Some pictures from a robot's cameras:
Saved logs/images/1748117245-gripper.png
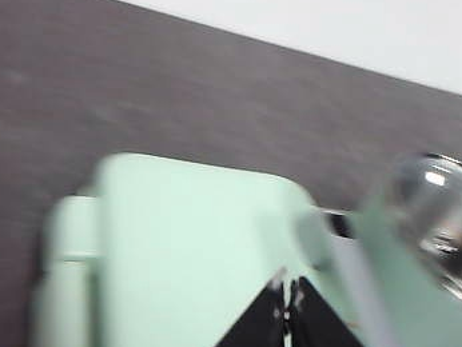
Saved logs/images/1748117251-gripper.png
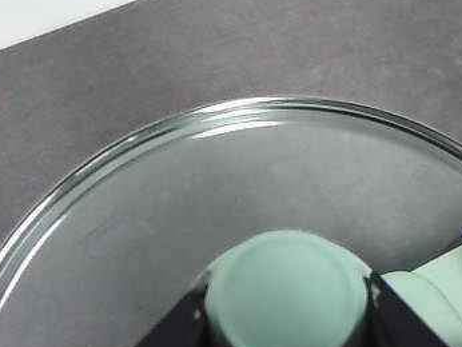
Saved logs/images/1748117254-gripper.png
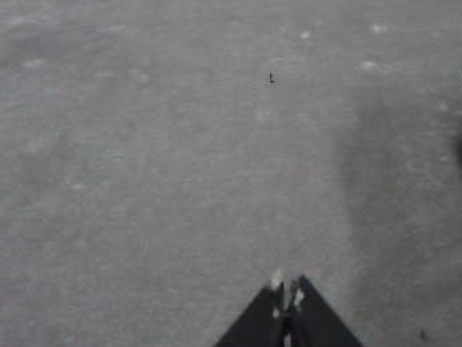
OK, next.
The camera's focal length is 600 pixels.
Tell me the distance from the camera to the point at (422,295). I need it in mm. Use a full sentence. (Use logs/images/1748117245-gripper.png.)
Relative to the camera, the point at (422,295) sits at a depth of 386 mm.

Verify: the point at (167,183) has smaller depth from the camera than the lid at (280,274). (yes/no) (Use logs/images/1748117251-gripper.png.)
no

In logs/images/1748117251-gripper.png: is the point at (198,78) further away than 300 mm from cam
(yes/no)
yes

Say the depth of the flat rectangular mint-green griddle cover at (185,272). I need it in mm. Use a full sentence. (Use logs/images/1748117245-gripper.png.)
From the lens, the flat rectangular mint-green griddle cover at (185,272) is about 366 mm away.

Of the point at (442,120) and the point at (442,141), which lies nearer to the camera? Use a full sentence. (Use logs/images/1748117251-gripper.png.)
Of the point at (442,120) and the point at (442,141), the one in front from the camera's view is the point at (442,141).

